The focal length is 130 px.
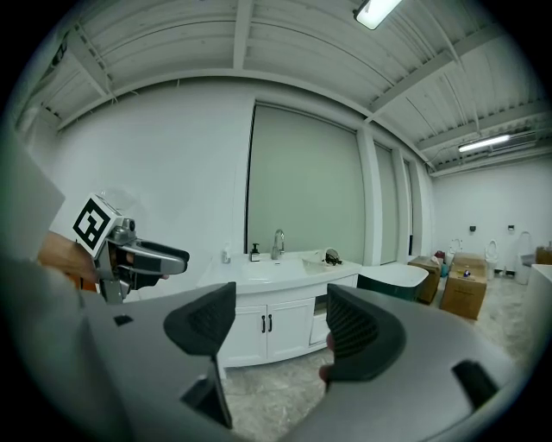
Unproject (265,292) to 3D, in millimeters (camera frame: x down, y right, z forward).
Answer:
(367, -64, 618)

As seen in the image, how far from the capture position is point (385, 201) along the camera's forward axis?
1.835 metres

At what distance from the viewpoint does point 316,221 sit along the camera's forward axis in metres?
1.445

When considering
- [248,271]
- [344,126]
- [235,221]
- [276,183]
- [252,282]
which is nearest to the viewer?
[252,282]

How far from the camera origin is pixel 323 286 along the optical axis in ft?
2.329

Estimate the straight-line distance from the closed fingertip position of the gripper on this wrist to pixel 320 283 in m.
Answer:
0.720

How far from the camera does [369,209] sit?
5.218 feet

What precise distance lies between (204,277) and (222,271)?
0.480 feet

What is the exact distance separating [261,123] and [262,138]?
0.217 metres

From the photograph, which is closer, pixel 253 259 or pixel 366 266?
pixel 253 259

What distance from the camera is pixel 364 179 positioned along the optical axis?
1.666m

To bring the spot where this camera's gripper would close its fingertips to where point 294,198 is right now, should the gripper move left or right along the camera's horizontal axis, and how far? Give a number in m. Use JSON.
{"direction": "right", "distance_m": 0.189}

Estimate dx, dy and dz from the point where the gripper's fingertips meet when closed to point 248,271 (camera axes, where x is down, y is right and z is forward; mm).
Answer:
(306, -197, 769)

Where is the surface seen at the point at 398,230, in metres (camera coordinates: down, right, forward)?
(0.193, 2.282, 1.926)

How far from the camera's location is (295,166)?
140.2 cm

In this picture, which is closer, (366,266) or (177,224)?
(177,224)

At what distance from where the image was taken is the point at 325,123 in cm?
157.3

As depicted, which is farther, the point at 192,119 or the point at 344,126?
the point at 344,126

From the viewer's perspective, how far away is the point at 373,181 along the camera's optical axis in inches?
60.80

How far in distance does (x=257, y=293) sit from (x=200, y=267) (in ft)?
2.209

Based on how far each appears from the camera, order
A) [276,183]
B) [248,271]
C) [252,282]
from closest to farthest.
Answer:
1. [252,282]
2. [248,271]
3. [276,183]

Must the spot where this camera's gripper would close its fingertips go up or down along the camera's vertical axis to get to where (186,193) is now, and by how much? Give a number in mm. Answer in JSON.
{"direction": "up", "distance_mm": 283}

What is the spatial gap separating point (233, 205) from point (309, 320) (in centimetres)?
103.8

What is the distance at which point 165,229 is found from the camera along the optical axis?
0.910 m

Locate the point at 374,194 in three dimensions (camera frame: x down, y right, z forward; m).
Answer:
(-0.358, 1.336, 1.535)

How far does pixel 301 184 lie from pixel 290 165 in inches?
9.75

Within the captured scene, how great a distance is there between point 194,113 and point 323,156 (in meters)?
1.570
